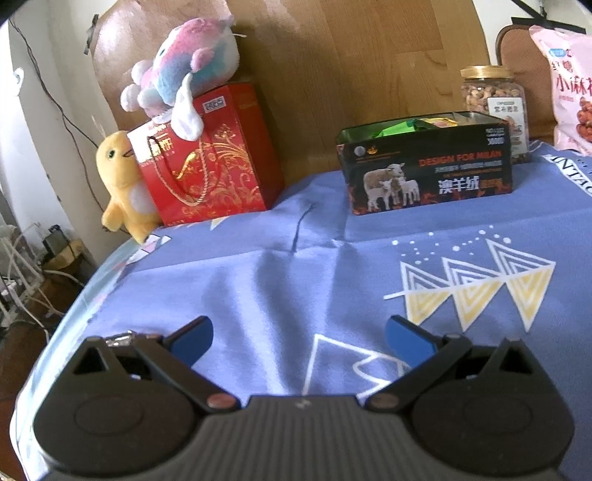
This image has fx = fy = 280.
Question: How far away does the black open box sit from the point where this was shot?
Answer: 26.3 cm.

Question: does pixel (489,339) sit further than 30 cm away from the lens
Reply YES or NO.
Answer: NO.

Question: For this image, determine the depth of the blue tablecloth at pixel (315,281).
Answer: 23.0 cm.

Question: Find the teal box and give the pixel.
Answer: No teal box visible.

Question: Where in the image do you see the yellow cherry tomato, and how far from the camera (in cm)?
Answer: No yellow cherry tomato in view.

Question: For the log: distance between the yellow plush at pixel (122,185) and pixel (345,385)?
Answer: 47.5 cm.

